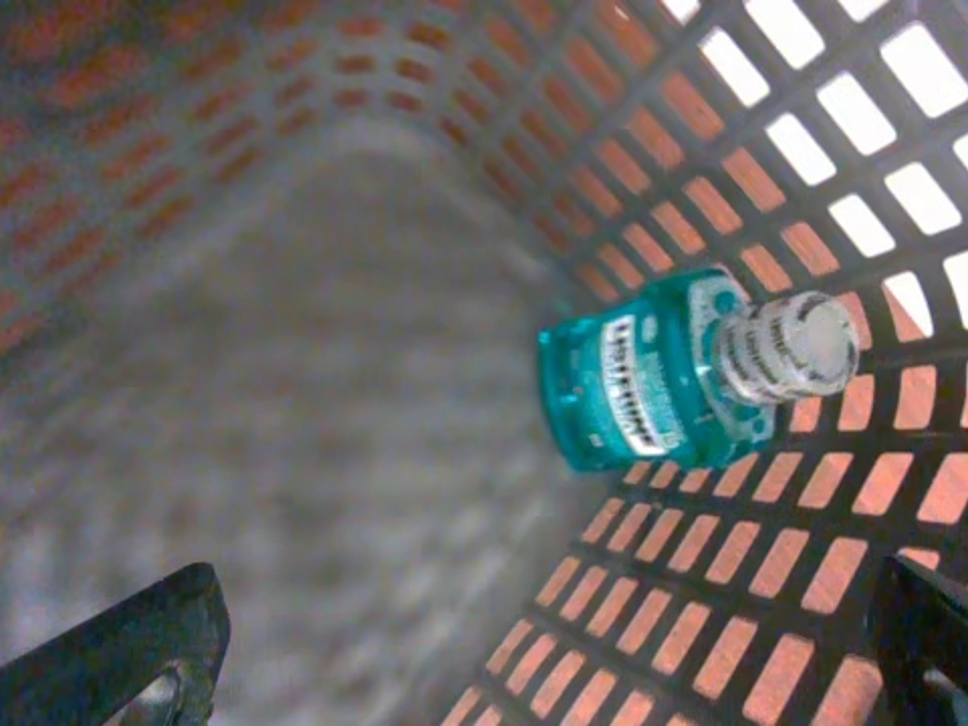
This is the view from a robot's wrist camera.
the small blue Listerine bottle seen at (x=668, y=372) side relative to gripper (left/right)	Right
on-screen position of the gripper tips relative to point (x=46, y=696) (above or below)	Above
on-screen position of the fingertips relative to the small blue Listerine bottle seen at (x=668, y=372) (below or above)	Below
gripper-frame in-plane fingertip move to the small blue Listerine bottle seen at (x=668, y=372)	Right 0.04 m, then down 0.03 m
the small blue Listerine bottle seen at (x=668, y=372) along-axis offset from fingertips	0.14 m
